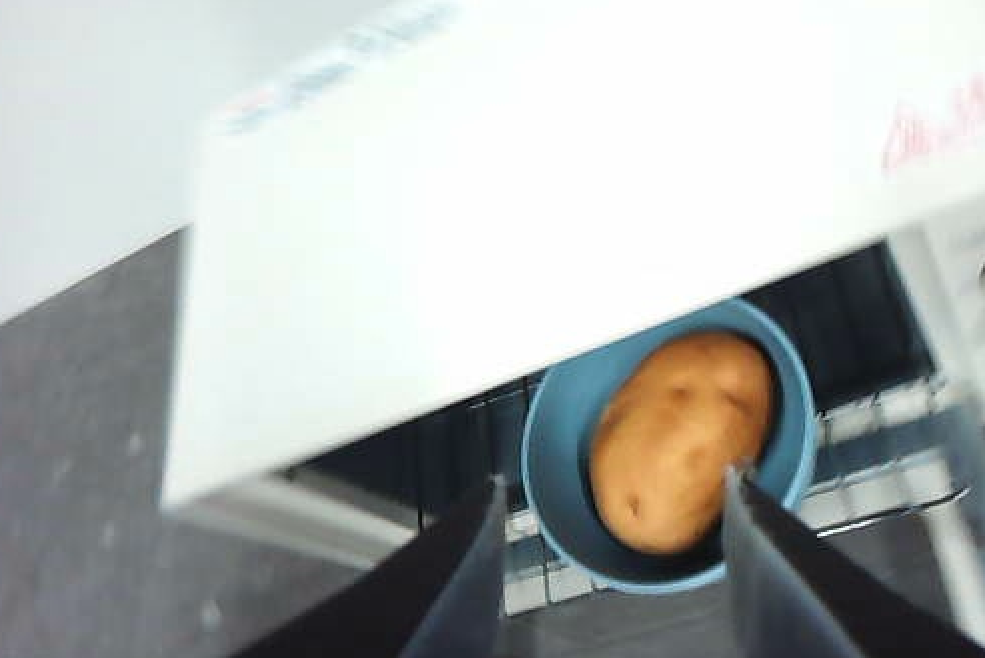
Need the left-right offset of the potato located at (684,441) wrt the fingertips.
right by 2.2 centimeters
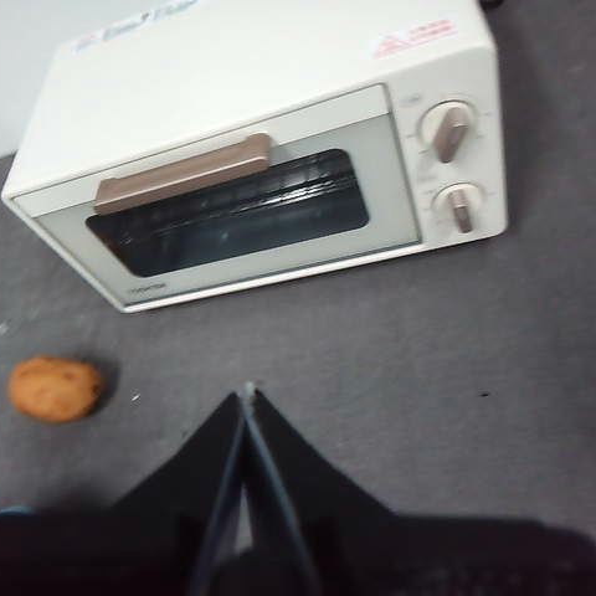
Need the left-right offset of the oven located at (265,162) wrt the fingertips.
right by 1.1 centimeters
